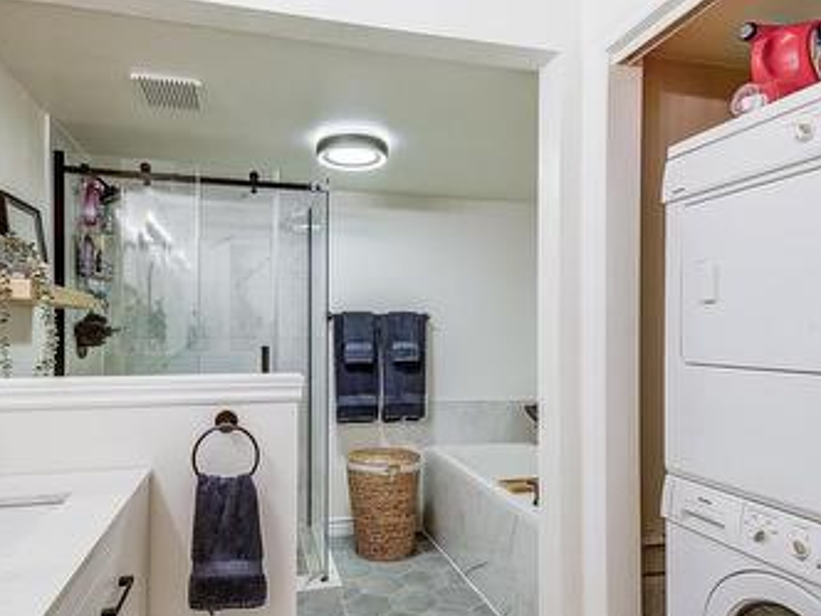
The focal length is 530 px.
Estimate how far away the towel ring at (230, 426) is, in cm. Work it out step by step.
Opposite edges: (191, 448), (260, 448)
True span: about 18.9 cm
Span in pixels = 260 - 191 = 69 px
Distance from the camera = focal length * true span / span in pixels = 530 * 18.9 / 69 = 145.2 cm
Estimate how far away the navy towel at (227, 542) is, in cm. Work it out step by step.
Opposite edges: (229, 476), (227, 609)
True span: about 35.1 cm
Span in pixels = sqrt((229 - 227)^2 + (609 - 476)^2) = 133 px
Distance from the camera = focal length * true span / span in pixels = 530 * 35.1 / 133 = 139.9 cm
